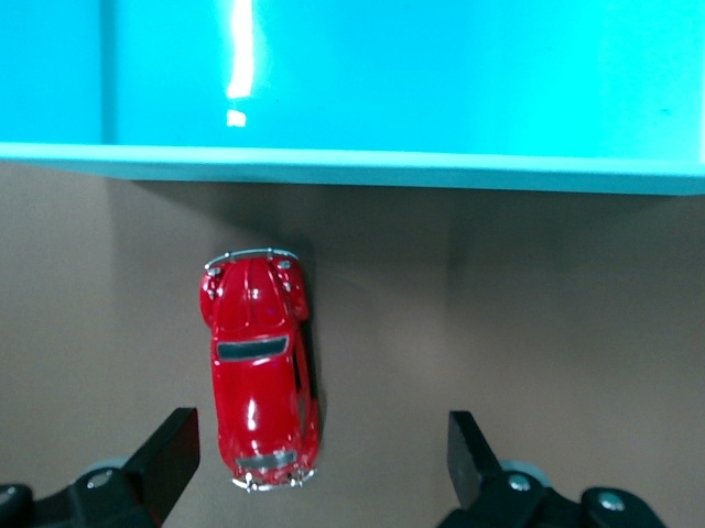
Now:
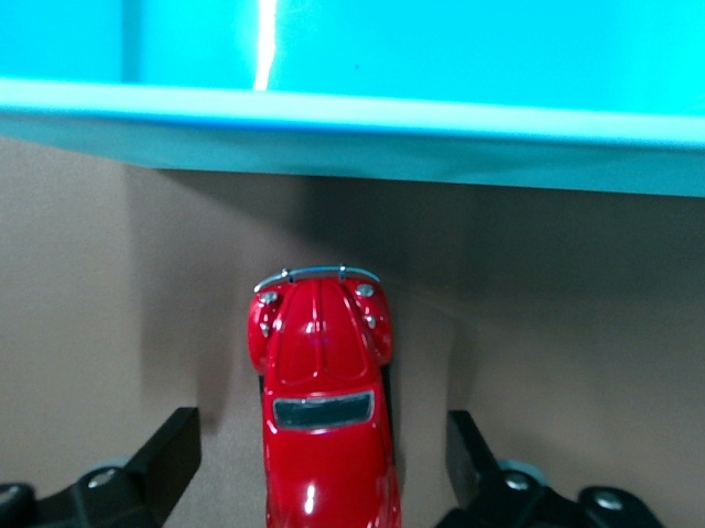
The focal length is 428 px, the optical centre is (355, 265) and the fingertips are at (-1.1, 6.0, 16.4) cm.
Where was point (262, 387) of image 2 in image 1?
[211, 337]
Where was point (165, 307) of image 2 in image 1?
[140, 283]
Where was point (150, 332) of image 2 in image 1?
[128, 303]
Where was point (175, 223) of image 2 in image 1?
[146, 220]
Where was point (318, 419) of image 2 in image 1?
[248, 354]
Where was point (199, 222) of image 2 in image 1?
[164, 218]
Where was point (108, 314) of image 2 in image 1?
[96, 290]
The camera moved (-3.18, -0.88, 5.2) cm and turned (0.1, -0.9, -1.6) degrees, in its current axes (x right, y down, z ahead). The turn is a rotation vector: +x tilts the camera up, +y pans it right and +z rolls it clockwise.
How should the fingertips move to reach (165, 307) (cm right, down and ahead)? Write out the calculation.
In image 1: (140, 283)
Lens distortion: small
With the camera's turn undone = (140, 283) rotated by (-0.1, 0.9, 1.6) degrees = (148, 278)
Disparity in y = 278 - 307 = -29 px
Pixels from centre = 278 - 265 = 13 px
Depth = (focal length * move down - pixels from centre * move ahead) / disparity = (428 * (-0.88) - 13 * 5.2) / (-29) = (-376.64 - 67.6) / (-29) = -444.24 / (-29) = 15.3 cm
Right of the camera = (x - centre x) * depth / focal length = (165 - 355) * 15.3 / 428 = -6.8 cm
Down from the camera = (y - centre y) * depth / focal length = (307 - 265) * 15.3 / 428 = 1.5 cm
From the fingertips = (right, down, depth) - fingertips = (-6.8, 1.5, 15.3) - (-1.1, 6.0, 16.4) = (-5.7, -4.5, -1.1) cm
Is that point where the fingertips would close? no
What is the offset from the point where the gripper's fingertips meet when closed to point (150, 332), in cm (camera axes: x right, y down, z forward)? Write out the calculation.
In image 1: (128, 303)
Lens distortion: small
With the camera's turn undone = (128, 303) rotated by (-0.1, 0.9, 1.6) degrees = (136, 297)
Disparity in y = 297 - 332 = -35 px
Pixels from centre = 297 - 265 = 32 px
Depth = (focal length * move down - pixels from centre * move ahead) / disparity = (428 * (-0.88) - 32 * 5.2) / (-35) = (-376.64 - 166.4) / (-35) = -543.04 / (-35) = 15.5 cm
Right of the camera = (x - centre x) * depth / focal length = (150 - 355) * 15.5 / 428 = -7.4 cm
Down from the camera = (y - centre y) * depth / focal length = (332 - 265) * 15.5 / 428 = 2.4 cm
From the fingertips = (right, down, depth) - fingertips = (-7.4, 2.4, 15.5) - (-1.1, 6.0, 16.4) = (-6.3, -3.6, -0.9) cm
Is that point where the fingertips would close? no
